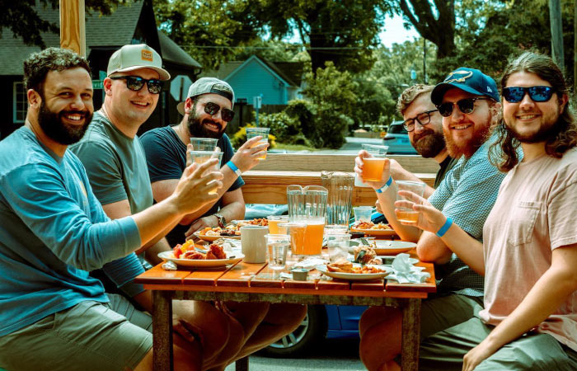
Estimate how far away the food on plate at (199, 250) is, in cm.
280.1
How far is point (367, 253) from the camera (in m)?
2.76
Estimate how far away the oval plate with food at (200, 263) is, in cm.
270.9
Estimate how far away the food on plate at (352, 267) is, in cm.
252.0
